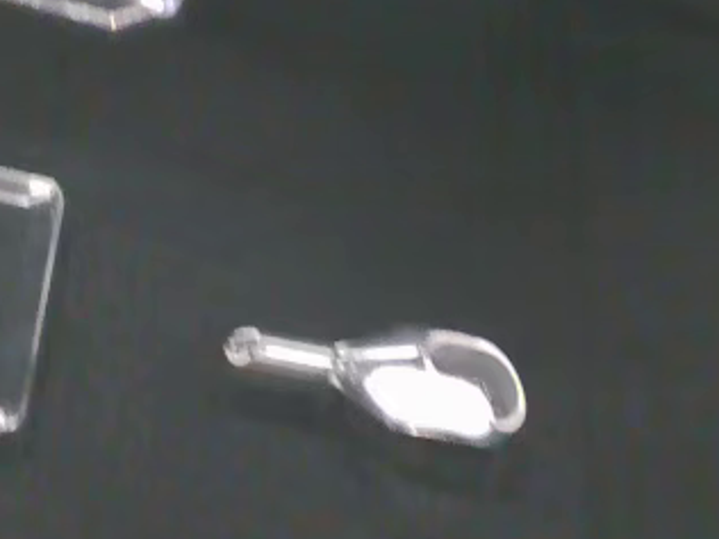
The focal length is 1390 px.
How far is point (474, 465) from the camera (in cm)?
47.9
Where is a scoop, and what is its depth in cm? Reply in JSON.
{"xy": [431, 383], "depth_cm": 48.1}
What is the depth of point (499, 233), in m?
0.543
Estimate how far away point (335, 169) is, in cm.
53.2
